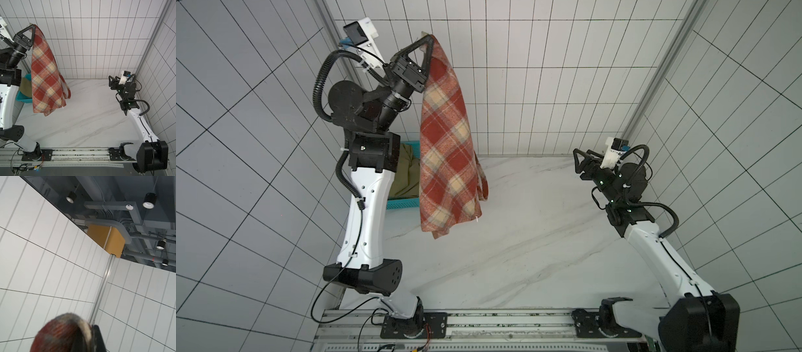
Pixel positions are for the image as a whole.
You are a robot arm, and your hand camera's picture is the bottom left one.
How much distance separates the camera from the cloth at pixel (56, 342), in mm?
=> It's roughly 78 mm from the lens.
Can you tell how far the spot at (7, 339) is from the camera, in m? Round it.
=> 0.53 m.
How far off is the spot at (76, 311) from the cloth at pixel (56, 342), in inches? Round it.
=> About 30 in apart.
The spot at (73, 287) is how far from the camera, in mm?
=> The camera is 739 mm from the spot at (73, 287).
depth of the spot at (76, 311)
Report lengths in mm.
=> Depth: 821 mm.
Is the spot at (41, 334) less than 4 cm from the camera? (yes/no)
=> no
